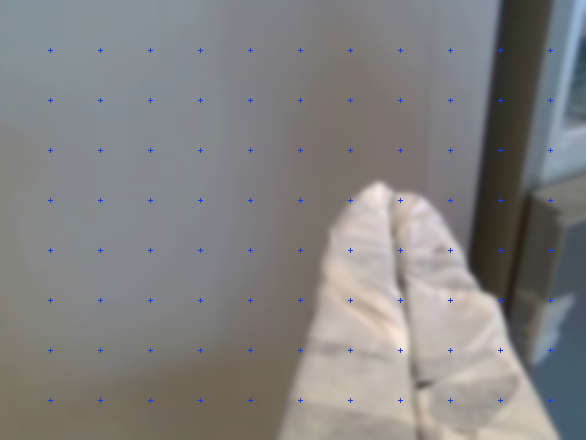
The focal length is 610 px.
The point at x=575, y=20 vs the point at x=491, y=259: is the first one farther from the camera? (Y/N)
N

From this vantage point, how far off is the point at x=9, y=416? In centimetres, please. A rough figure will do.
51

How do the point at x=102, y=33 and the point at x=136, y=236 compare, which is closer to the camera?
point at x=102, y=33

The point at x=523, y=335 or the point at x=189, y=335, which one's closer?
point at x=189, y=335

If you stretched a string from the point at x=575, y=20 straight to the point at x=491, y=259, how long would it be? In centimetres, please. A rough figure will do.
26

